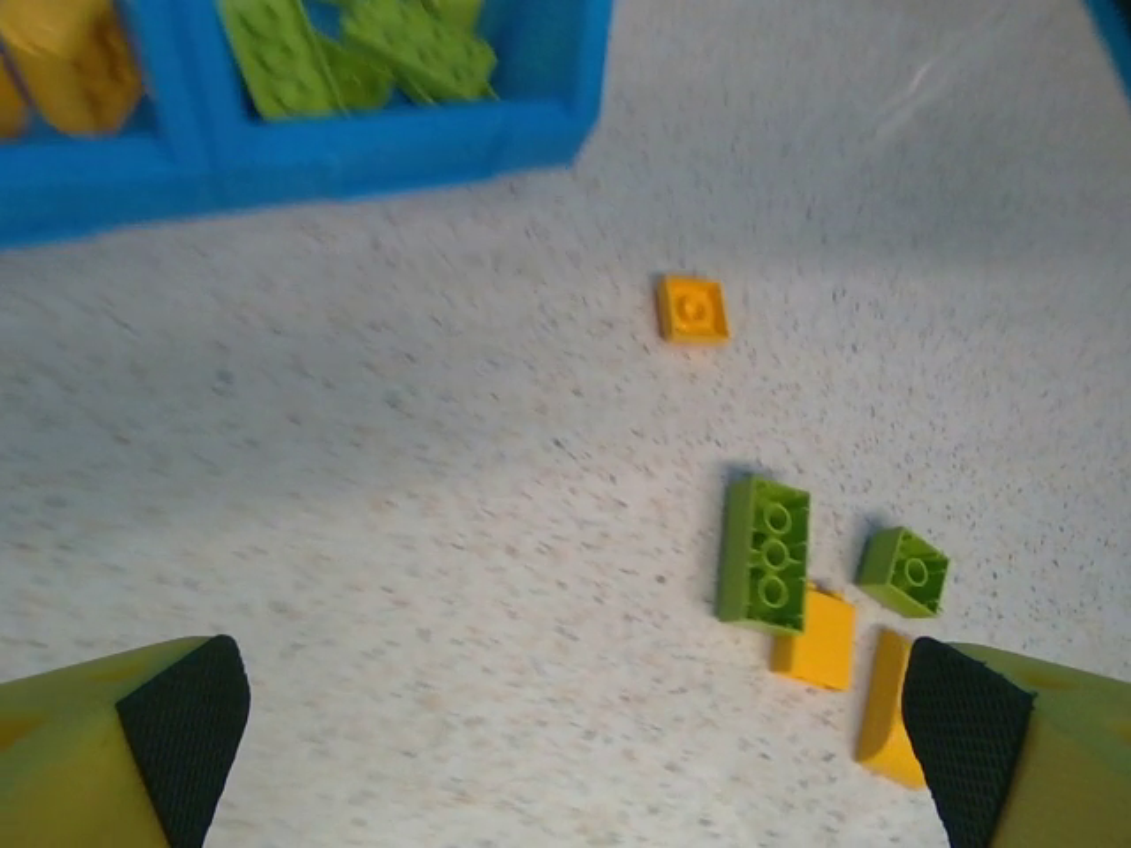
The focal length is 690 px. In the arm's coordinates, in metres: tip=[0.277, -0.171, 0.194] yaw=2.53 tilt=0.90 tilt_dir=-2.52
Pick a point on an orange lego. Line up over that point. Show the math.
Orange lego: at (693, 310)
Going straight down, the gripper lands at: (387, 680)
Error right in the image ≈ 0.129 m
Error up in the image ≈ 0.173 m
Image right, in the arm's axes = (cos(yaw), sin(yaw)) = (cos(2.53), sin(2.53)) = (-0.819, 0.574)
Image up, in the arm's axes = (-sin(yaw), cos(yaw)) = (-0.574, -0.819)
Move = error right × image right + error up × image up = 0.129 × (-0.819, 0.574) + 0.173 × (-0.574, -0.819) = (-0.205, -0.068) m
New position = tip + move = (0.277, -0.171) + (-0.205, -0.068) = (0.072, -0.239) m
Distance to move = √((-0.205)² + (-0.068)²) = 0.216 m
Lined up to begin with (within 0.02 m)? 0.216 ≥ 0.02, so no
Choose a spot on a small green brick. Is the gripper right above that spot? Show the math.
Small green brick: at (902, 575)
Going straight down, the gripper lands at: (387, 680)
Error right in the image ≈ 0.230 m
Error up in the image ≈ 0.049 m
Image right, in the arm's axes = (cos(yaw), sin(yaw)) = (cos(2.53), sin(2.53)) = (-0.819, 0.574)
Image up, in the arm's axes = (-sin(yaw), cos(yaw)) = (-0.574, -0.819)
Move = error right × image right + error up × image up = 0.230 × (-0.819, 0.574) + 0.049 × (-0.574, -0.819) = (-0.216, 0.092) m
New position = tip + move = (0.277, -0.171) + (-0.216, 0.092) = (0.061, -0.079) m
Distance to move = √((-0.216)² + 0.092²) = 0.235 m
Lined up (within 0.02 m)? 0.235 ≥ 0.02, so no
